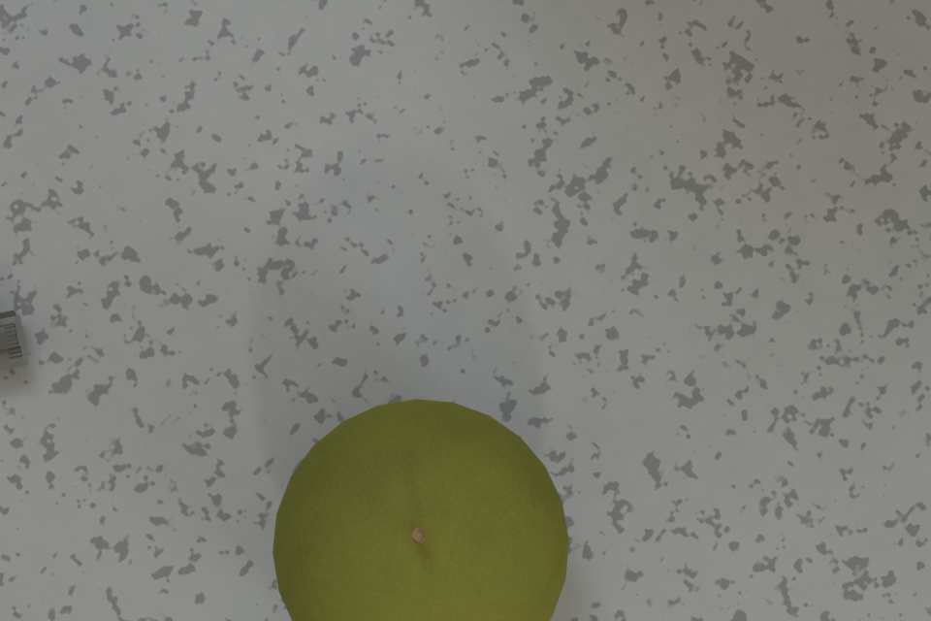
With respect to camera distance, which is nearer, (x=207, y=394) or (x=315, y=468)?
(x=315, y=468)

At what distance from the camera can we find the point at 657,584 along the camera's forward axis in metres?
0.480

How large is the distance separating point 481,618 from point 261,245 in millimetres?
113

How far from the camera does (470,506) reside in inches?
16.80

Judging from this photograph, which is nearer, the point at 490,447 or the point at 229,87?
the point at 490,447

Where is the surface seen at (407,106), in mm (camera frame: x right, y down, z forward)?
(-13, -48, 498)

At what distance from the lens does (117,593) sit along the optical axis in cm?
47.9

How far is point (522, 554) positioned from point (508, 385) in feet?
0.216

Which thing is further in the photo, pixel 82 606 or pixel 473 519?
pixel 82 606

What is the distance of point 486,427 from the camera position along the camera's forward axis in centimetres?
44.2

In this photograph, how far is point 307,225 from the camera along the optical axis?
1.619ft

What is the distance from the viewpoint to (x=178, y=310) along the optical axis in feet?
1.607

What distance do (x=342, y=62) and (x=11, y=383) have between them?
0.349 ft

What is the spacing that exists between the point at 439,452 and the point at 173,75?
125 mm

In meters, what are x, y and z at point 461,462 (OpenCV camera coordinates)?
(-0.001, 0.031, 0.431)

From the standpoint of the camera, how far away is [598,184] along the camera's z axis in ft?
1.626

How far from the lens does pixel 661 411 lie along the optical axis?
0.486 m

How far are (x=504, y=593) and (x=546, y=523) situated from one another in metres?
0.018

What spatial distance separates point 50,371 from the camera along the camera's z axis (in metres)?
0.487

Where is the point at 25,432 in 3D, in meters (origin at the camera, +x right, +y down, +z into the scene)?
(-0.100, 0.028, 0.485)
